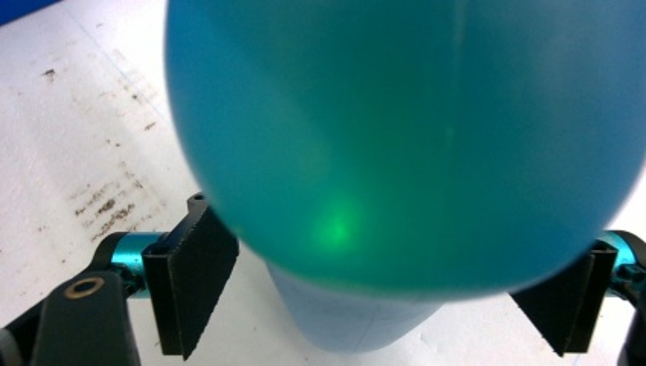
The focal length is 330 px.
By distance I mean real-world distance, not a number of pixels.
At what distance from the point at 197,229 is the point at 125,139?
184 mm

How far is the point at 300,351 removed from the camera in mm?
163

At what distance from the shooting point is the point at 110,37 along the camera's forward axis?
0.272 metres

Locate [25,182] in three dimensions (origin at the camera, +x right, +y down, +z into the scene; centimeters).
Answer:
(-18.9, 0.0, 20.9)

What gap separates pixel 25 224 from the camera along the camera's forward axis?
195 millimetres

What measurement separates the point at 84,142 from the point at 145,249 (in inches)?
7.84

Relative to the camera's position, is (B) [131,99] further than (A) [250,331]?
Yes

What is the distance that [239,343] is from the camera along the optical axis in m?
0.165

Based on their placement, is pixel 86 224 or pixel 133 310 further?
pixel 86 224

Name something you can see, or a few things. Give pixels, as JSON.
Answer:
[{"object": "bottle", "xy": [404, 138]}]

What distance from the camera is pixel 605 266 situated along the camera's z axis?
6.5 cm

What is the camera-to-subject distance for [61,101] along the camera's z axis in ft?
0.787

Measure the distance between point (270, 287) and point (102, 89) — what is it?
19.7 cm

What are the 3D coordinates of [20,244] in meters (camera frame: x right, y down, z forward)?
(-0.174, 0.036, 0.190)

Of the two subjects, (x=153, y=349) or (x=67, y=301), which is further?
(x=153, y=349)

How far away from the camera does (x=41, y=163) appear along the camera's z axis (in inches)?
8.47

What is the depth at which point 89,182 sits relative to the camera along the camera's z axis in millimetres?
208

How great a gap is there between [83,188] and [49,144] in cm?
4.8
